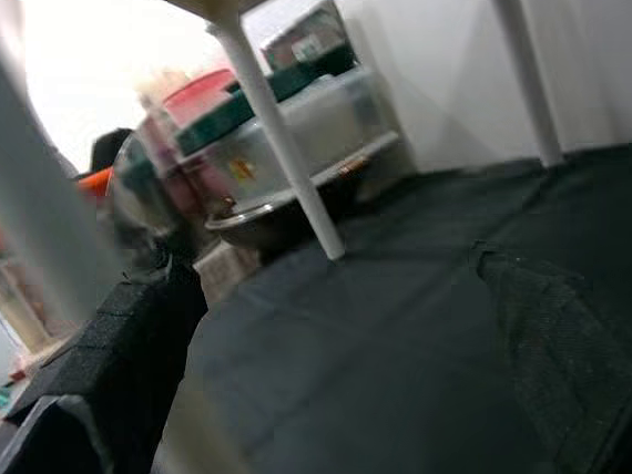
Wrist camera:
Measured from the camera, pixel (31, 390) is 0.061 m away.
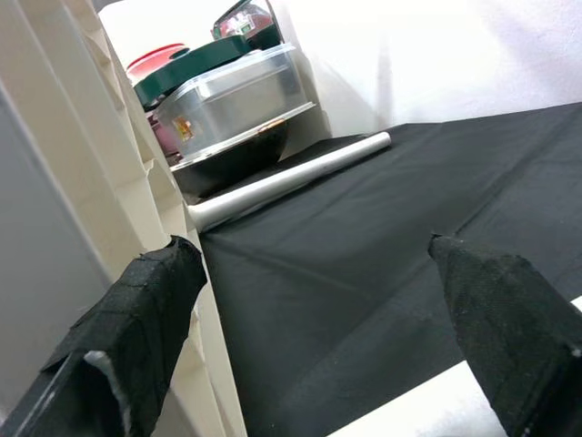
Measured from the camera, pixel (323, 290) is 0.296 m away.
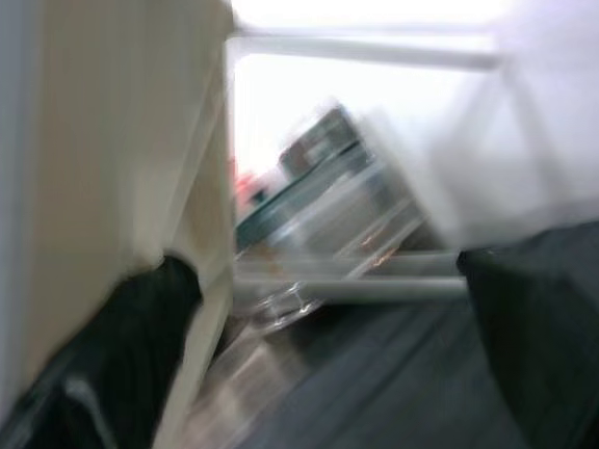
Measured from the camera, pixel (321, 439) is 0.478 m away.
